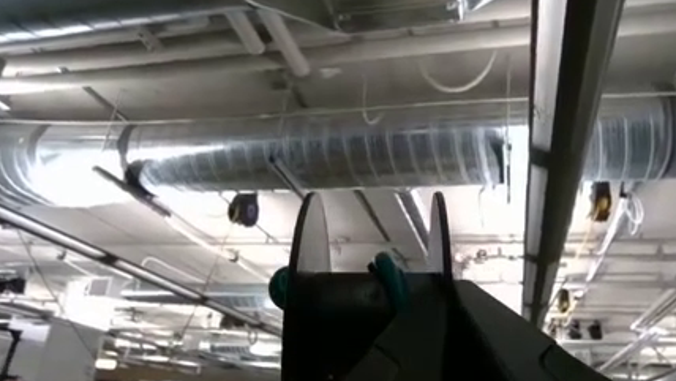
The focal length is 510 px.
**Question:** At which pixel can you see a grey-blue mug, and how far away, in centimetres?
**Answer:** I don't see the grey-blue mug anywhere in the frame.

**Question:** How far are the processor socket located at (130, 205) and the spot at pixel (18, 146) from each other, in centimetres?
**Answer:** I don't see any processor socket in this image.

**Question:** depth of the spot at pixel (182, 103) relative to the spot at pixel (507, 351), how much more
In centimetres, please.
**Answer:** ~304cm

